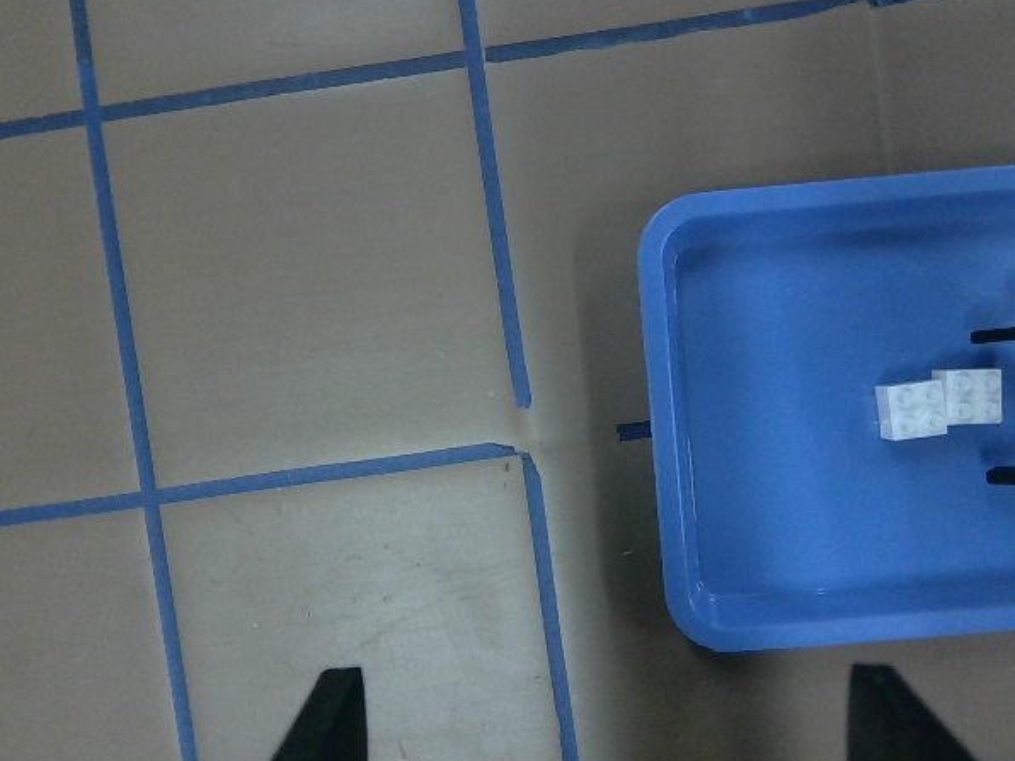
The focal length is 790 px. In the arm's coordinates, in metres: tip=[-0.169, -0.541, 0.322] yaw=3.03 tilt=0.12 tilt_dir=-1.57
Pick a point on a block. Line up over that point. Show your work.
Block: at (910, 406)
Spot straight below the gripper: (582, 488)
Gap right in the image: about 0.192 m
Gap up in the image: about 0.048 m
Image right, in the arm's axes = (cos(yaw), sin(yaw)) = (cos(3.03), sin(3.03)) = (-0.994, 0.111)
Image up, in the arm's axes = (-sin(yaw), cos(yaw)) = (-0.111, -0.994)
Move = gap right * image right + gap up * image up = 0.192 * (-0.994, 0.111) + 0.048 * (-0.111, -0.994) = (-0.196, -0.026) m
Goal = tip + move = (-0.169, -0.541) + (-0.196, -0.026) = (-0.365, -0.567) m
Distance to move = sqrt((-0.196)^2 + (-0.026)^2) = 0.198 m
Lined up already (within 0.02 m)? 0.198 >= 0.02, so no
